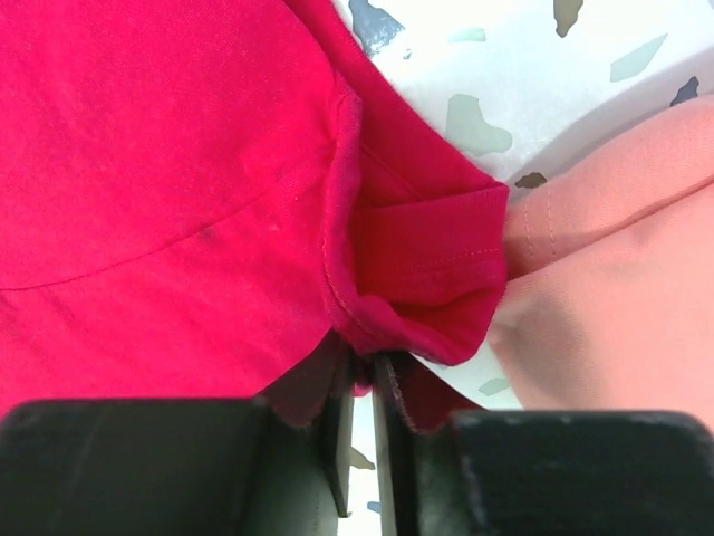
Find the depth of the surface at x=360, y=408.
Depth: 17.6cm.
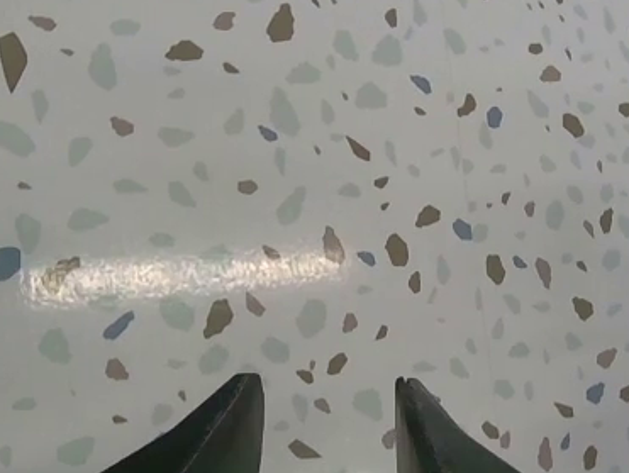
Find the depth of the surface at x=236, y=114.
Depth: 34.6cm.
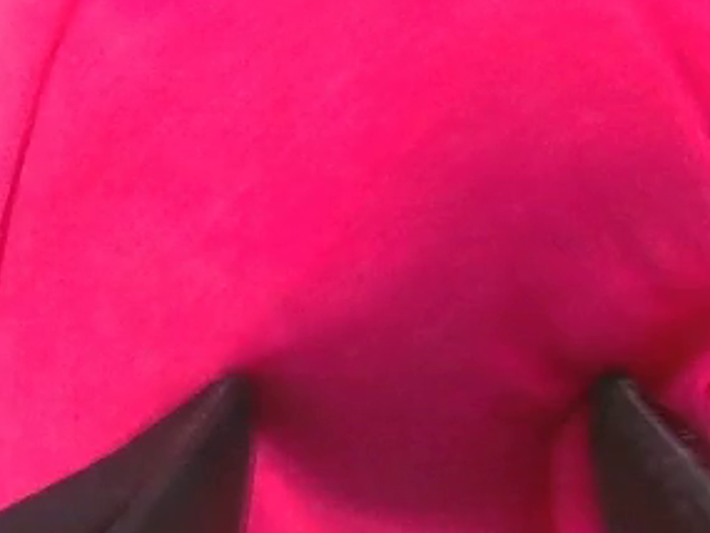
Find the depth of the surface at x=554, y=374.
Depth: 14.6cm.
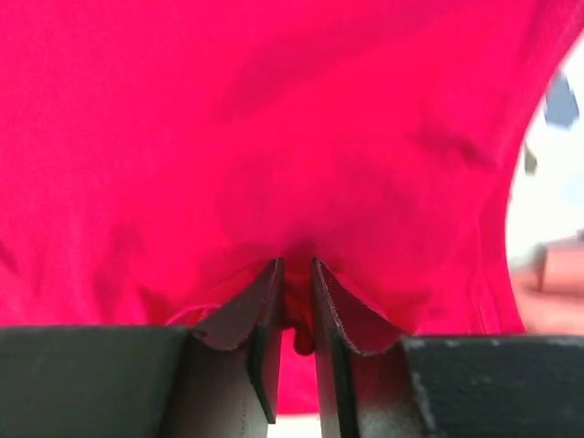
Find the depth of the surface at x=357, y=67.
Depth: 12.4cm.
